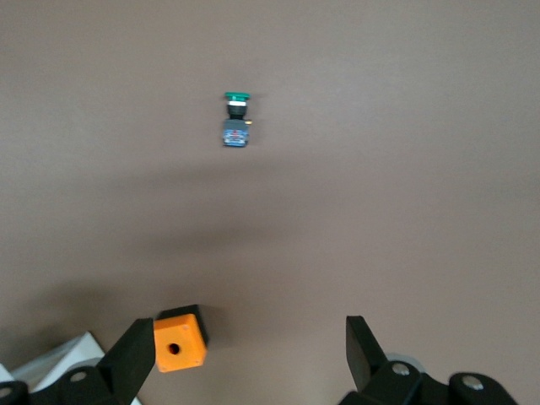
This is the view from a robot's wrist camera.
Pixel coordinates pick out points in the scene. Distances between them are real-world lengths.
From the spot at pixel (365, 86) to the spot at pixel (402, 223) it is two hundred twenty-six millimetres.
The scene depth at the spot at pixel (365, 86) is four hundred eighty-eight millimetres.
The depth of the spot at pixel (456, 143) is five hundred three millimetres.
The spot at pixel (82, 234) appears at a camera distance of five hundred fifty-six millimetres.
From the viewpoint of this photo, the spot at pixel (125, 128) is five hundred thirteen millimetres away.
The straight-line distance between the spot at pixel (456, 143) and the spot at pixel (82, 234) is six hundred thirty-one millimetres.
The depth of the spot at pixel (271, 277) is five hundred sixty-four millimetres.
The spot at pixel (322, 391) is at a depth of six hundred fourteen millimetres.
